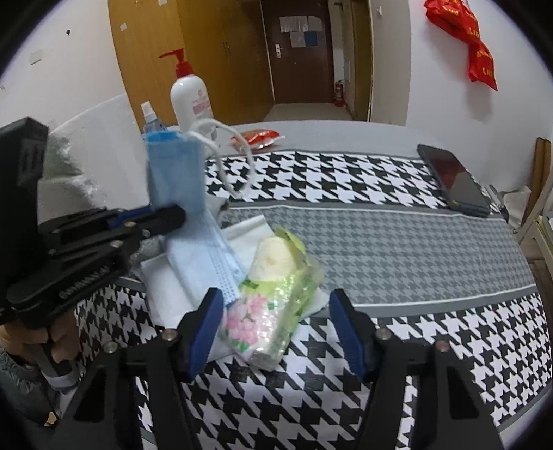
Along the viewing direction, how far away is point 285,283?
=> about 4.9 in
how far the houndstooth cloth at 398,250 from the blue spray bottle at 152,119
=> about 16.8 in
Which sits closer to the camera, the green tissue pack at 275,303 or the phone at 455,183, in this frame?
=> the green tissue pack
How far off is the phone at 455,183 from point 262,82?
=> about 120.8 in
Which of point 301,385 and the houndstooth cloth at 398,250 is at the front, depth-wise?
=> point 301,385
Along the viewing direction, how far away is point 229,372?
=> about 4.5 in
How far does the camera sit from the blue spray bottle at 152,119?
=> about 12.4 in
